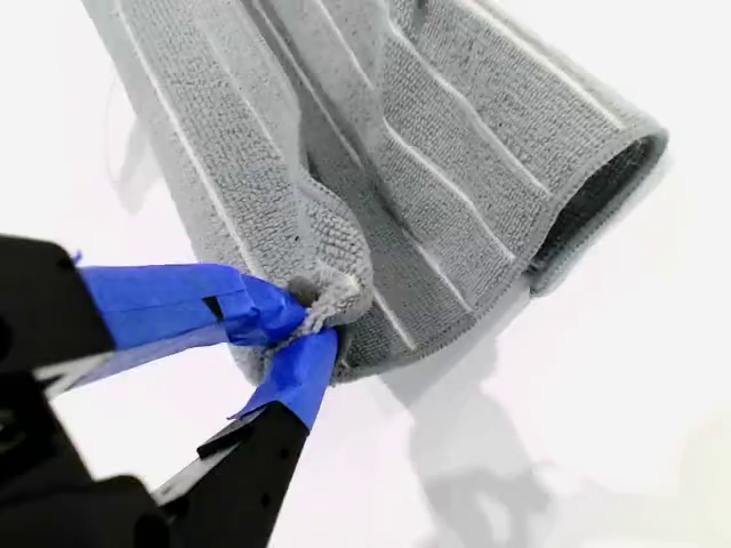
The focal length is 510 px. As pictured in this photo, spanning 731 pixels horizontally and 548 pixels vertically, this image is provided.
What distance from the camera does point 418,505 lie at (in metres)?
0.203

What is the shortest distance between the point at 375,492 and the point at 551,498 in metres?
0.071

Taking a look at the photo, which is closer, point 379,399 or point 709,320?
point 709,320

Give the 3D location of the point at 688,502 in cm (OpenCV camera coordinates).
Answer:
(9.6, 6.9, 15.6)

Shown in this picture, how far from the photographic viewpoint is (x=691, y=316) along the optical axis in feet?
0.506

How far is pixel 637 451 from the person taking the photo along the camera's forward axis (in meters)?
0.164

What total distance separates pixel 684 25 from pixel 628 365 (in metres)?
0.105

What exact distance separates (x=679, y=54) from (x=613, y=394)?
10.6 centimetres

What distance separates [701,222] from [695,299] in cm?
2.3

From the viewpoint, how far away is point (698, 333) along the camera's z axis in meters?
0.153

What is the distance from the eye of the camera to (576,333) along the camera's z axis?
0.568 ft

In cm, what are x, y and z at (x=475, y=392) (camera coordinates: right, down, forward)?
(3.9, 4.4, 19.1)

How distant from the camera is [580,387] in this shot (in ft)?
0.568

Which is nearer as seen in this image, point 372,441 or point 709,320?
point 709,320

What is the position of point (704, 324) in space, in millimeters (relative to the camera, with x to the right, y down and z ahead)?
(98, 15, 152)

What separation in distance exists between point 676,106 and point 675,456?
10.6 cm

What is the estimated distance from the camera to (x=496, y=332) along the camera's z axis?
18.8 cm

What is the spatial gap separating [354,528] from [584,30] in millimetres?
208

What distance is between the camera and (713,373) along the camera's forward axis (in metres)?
0.151

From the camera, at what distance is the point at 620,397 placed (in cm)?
16.6
